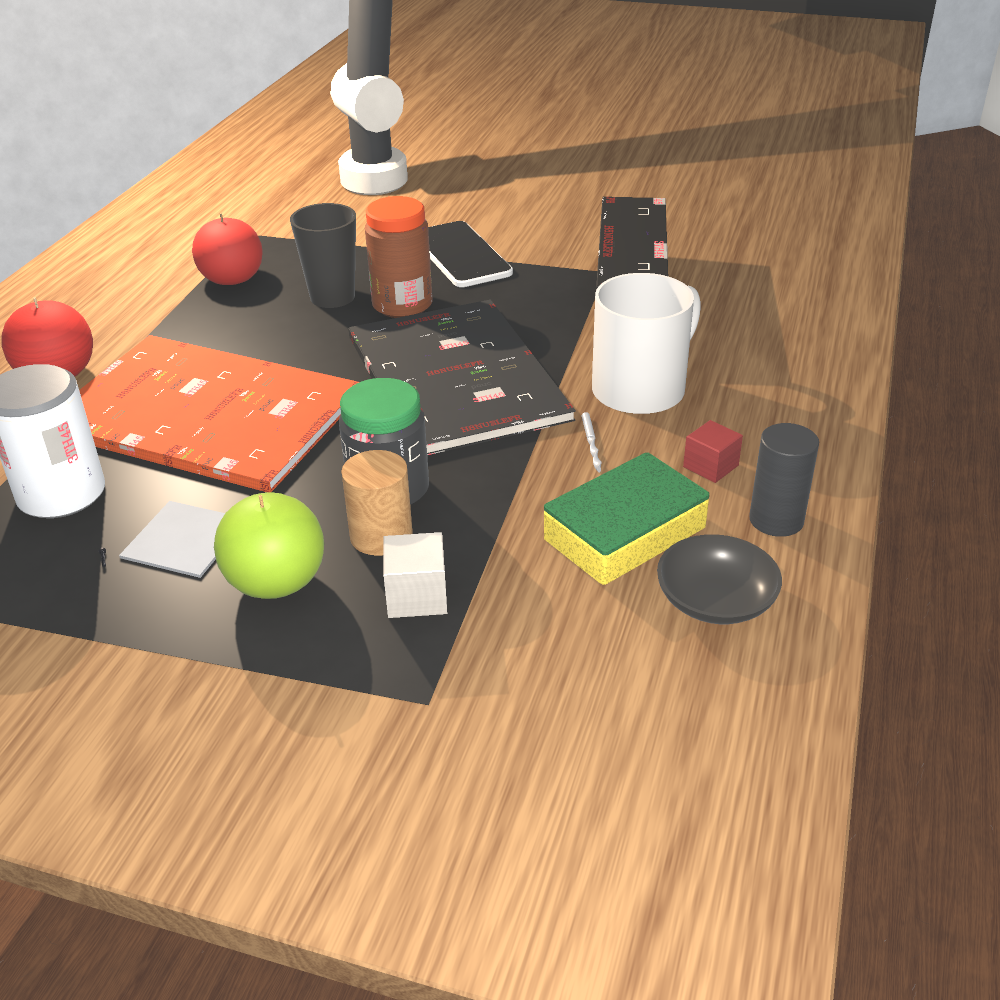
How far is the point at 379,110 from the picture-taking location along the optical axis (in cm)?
141.3

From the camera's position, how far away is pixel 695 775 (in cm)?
74.8

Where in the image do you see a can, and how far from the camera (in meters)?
[47, 442], 0.919 meters

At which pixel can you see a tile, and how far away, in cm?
[177,540], 93.7 cm

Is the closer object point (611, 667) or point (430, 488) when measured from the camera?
point (611, 667)

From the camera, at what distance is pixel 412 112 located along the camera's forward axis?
170.1 cm

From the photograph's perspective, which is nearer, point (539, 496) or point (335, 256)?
point (539, 496)

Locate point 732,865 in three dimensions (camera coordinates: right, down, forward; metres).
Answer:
(0.140, 0.220, 0.696)

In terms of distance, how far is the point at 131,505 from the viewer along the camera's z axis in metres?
0.979

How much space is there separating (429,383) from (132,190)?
0.639 m

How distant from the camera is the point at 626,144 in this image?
159.0cm

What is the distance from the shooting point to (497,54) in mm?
1904

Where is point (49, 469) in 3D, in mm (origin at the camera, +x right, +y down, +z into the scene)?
(-364, -25, 934)

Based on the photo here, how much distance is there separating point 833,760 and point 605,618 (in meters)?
0.194

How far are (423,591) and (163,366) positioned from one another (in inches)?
17.28

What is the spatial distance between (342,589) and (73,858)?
0.907 feet

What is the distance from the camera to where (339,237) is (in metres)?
1.188

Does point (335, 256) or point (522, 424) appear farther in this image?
point (335, 256)

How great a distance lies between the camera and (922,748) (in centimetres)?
189.3
